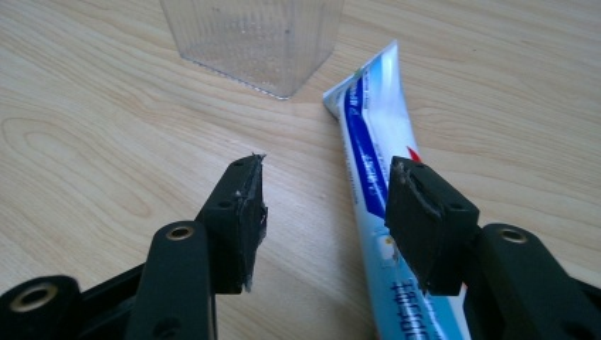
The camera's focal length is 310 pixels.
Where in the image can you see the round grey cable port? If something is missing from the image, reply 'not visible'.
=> not visible
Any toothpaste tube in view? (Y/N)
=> Y.
